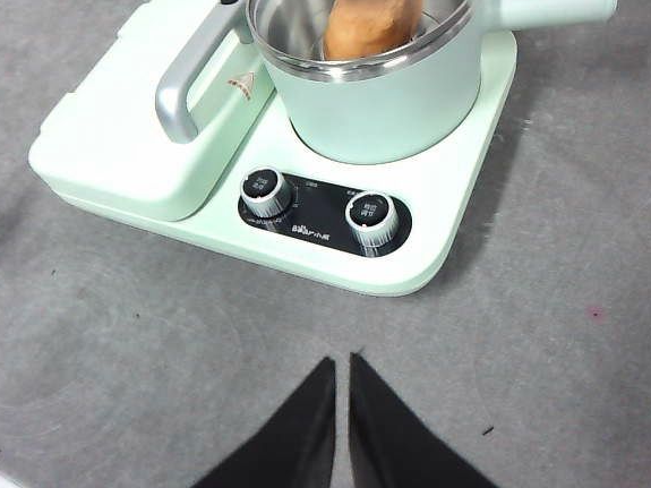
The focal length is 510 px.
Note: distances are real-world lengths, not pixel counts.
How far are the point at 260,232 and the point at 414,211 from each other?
11.1 cm

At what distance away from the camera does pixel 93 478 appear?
364 millimetres

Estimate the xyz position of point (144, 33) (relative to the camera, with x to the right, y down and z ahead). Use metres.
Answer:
(-0.167, -0.194, 0.481)

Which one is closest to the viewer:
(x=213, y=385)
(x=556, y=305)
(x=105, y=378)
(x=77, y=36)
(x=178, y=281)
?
(x=556, y=305)

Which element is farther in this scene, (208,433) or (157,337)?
(157,337)

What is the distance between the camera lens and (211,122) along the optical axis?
0.39 metres

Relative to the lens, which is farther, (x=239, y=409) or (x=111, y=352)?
(x=111, y=352)

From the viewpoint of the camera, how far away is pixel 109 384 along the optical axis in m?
0.40

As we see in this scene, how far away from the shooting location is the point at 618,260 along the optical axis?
351mm

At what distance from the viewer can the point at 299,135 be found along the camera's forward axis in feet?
1.32

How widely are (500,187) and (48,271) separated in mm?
407

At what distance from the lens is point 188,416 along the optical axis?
37.1cm

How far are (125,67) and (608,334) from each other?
44.0 cm

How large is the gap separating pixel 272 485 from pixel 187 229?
33.4 centimetres

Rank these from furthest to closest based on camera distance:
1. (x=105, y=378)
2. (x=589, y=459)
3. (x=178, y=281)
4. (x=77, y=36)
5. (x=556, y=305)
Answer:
1. (x=77, y=36)
2. (x=178, y=281)
3. (x=105, y=378)
4. (x=556, y=305)
5. (x=589, y=459)

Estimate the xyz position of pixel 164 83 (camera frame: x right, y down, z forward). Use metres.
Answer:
(-0.115, -0.115, 0.372)

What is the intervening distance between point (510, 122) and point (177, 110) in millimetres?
271

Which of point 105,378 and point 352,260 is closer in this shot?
point 352,260

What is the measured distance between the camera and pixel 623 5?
0.47 meters

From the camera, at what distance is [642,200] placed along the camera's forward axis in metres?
0.37

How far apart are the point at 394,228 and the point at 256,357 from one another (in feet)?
0.47

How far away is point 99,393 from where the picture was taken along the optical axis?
399 mm

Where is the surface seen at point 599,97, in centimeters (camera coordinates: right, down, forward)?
(22.9, -12.2, 42.5)
